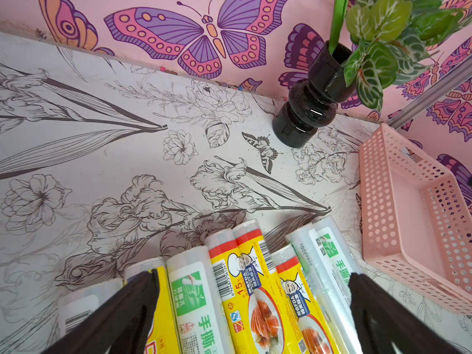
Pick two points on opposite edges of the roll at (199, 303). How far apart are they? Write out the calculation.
Physical size ~ 4.5 cm
Endpoints: (175, 310), (220, 298)
Size in pixels = sqrt((220 - 175)**2 + (310 - 298)**2) = 47 px
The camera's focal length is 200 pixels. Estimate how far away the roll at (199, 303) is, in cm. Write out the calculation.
Distance from the camera = focal length * physical size / size in pixels = 200 * 4.5 / 47 = 19.1 cm
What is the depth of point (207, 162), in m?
0.343
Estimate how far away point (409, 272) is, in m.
0.342
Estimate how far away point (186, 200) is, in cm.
29.8
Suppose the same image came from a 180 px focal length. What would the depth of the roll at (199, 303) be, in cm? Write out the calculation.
Distance from the camera = focal length * physical size / size in pixels = 180 * 4.5 / 47 = 17.2 cm
